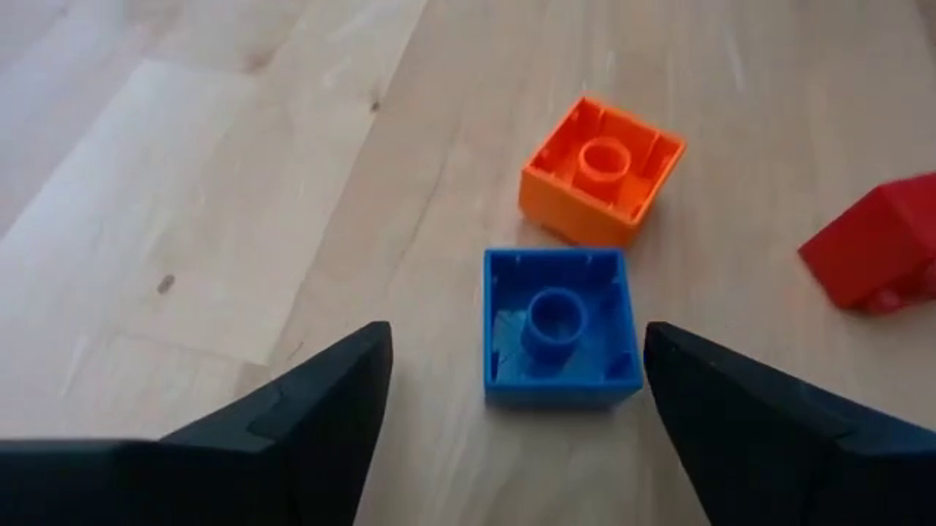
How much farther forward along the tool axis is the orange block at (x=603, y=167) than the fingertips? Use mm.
34
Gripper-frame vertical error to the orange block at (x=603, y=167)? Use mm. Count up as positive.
37
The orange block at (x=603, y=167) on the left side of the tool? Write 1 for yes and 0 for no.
0
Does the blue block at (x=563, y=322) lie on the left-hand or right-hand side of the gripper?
right
